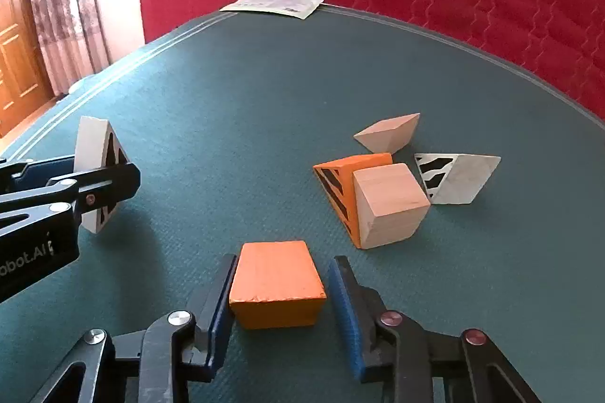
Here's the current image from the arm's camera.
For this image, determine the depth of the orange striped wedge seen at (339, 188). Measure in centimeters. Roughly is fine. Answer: It's roughly 14 centimeters from the lens.
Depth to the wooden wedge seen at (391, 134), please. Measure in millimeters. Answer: Looks like 159 millimeters.
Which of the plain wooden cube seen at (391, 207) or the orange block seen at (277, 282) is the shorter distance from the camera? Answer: Pretty sure it's the orange block.
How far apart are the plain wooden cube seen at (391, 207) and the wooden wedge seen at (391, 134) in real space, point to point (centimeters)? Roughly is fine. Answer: Around 6 centimeters, point to point.
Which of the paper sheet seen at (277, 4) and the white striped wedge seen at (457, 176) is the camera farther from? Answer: The paper sheet, it's more distant.
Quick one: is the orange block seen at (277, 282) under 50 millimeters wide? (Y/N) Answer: Y.
